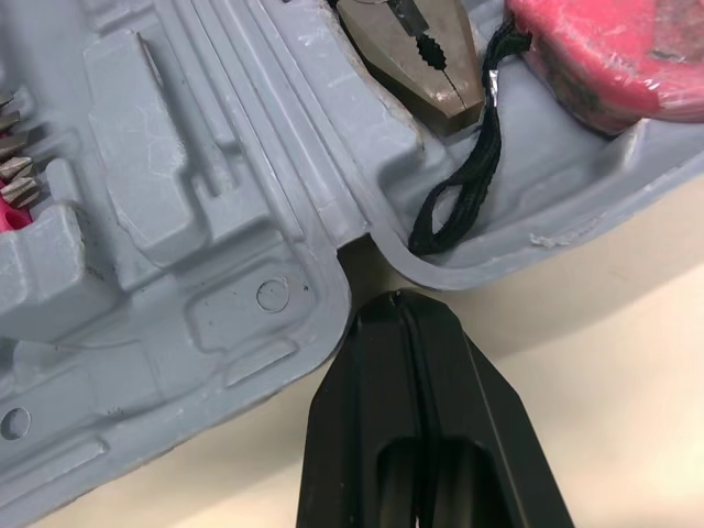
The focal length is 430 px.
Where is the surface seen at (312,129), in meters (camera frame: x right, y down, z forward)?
(-0.009, -0.031, 0.098)

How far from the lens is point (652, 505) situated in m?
0.082

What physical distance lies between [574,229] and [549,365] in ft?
0.098

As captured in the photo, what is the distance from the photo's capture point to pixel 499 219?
9.3 cm

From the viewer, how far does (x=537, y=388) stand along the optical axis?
0.295 ft

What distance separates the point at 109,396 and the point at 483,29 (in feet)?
0.411

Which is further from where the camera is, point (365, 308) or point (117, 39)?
point (117, 39)

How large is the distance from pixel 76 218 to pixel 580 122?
12.0 centimetres

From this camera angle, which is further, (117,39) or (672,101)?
(117,39)

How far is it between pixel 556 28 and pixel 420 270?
6.1 cm

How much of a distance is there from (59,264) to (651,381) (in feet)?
0.426

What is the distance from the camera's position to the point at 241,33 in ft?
0.346

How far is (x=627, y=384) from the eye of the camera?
88mm

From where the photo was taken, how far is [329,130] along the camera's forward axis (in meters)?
0.097

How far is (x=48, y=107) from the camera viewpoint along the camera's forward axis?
0.116 m

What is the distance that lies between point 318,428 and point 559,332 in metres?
0.058

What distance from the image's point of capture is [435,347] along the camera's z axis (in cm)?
7.3

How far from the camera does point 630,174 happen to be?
3.28 inches

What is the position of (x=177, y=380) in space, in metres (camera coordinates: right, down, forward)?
(-0.040, 0.025, 0.097)

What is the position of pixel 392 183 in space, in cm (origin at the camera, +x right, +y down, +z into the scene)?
(0.8, -1.9, 9.5)
